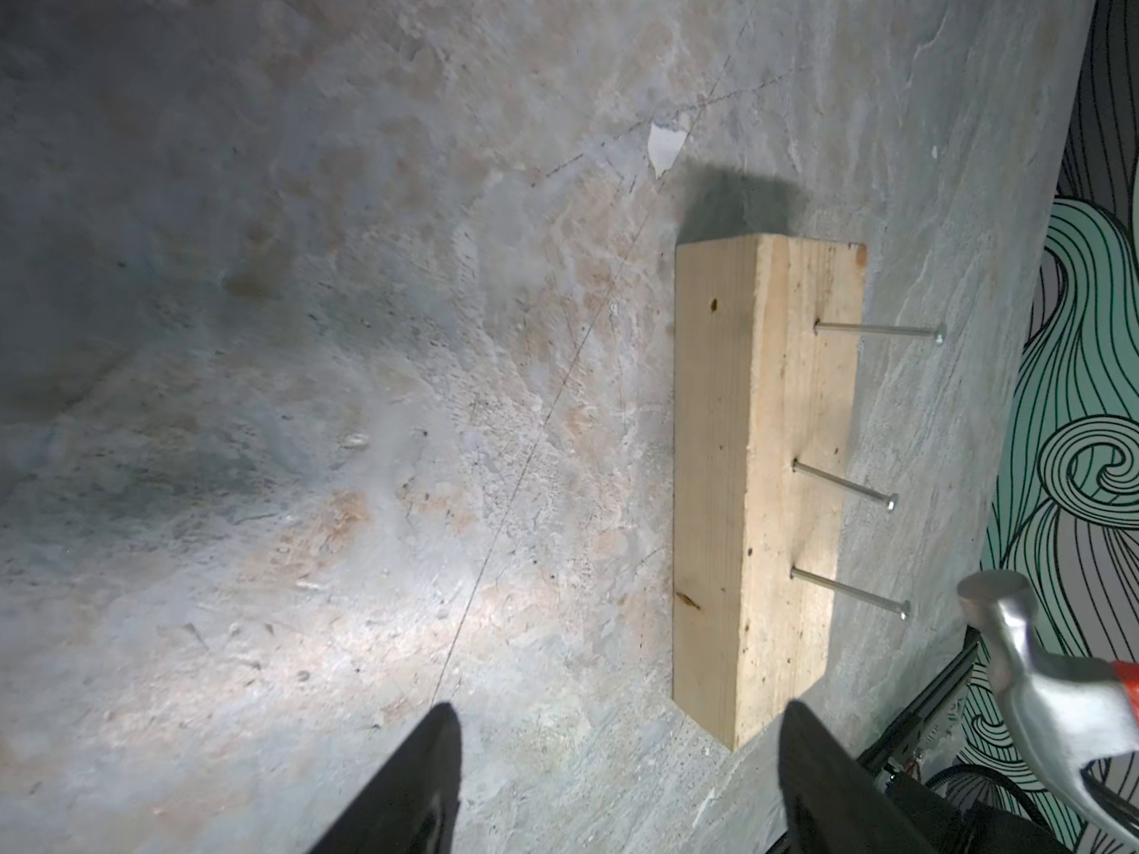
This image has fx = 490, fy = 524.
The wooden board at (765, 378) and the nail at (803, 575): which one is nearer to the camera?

wooden board

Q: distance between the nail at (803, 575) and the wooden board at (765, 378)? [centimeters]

8.8

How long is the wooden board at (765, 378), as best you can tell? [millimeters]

198

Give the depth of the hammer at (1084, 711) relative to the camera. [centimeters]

17.1

